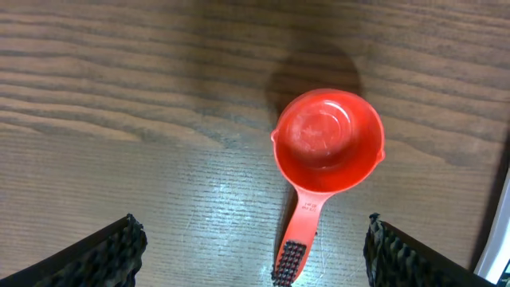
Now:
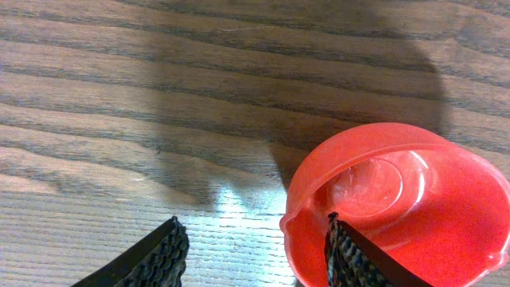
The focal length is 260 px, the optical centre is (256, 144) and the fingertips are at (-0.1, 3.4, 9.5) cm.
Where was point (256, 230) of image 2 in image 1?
[258, 165]
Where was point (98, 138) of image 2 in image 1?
[170, 107]
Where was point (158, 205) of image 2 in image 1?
[200, 149]
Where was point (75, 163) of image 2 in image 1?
[155, 122]
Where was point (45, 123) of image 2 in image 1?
[140, 98]
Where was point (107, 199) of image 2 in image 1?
[170, 145]
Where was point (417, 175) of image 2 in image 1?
[347, 121]
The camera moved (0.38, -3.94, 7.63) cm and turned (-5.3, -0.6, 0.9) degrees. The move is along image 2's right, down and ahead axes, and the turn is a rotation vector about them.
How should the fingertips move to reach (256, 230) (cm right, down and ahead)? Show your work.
In image 1: (258, 165)
Lens distortion: small
Without the rotation = (258, 165) rotated by (5.3, 0.6, -0.9) degrees = (261, 141)
Disparity in y = 141 - 230 = -89 px
Pixels from centre = 141 - 144 = -3 px
Depth = (focal length · move down - pixels from centre · move ahead) / disparity = (260 · (-3.94) - (-3) · 7.63) / (-89) = (-1024.4 - (-22.89)) / (-89) = -1001.51 / (-89) = 11.3 cm
Right of the camera = (x - centre x) · depth / focal length = (256 - 256) · 11.3 / 260 = 0.0 cm
Down from the camera = (y - centre y) · depth / focal length = (230 - 144) · 11.3 / 260 = 3.7 cm
Offset = (right, down, depth) - fingertips = (0.0, 3.7, 11.3) - (-0.1, 3.4, 9.5) = (0.1, 0.3, 1.8) cm
Would the fingertips close on that exact spot? maybe
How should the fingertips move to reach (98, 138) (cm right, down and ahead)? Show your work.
In image 1: (170, 107)
Lens distortion: small
Without the rotation = (170, 107) rotated by (5.3, 0.6, -0.9) degrees = (171, 84)
Disparity in x = 171 - 98 = 73 px
Pixels from centre = 171 - 256 = -85 px
Depth = (focal length · move right - pixels from centre · move ahead) / disparity = (260 · 0.38 - (-85) · 7.63) / 73 = (98.8 - (-648.55)) / 73 = 747.35 / 73 = 10.2 cm
Right of the camera = (x - centre x) · depth / focal length = (98 - 256) · 10.2 / 260 = -6.2 cm
Down from the camera = (y - centre y) · depth / focal length = (138 - 144) · 10.2 / 260 = -0.2 cm
Offset = (right, down, depth) - fingertips = (-6.2, -0.2, 10.2) - (-0.1, 3.4, 9.5) = (-6.1, -3.6, 0.7) cm
Would the fingertips close on that exact spot? no
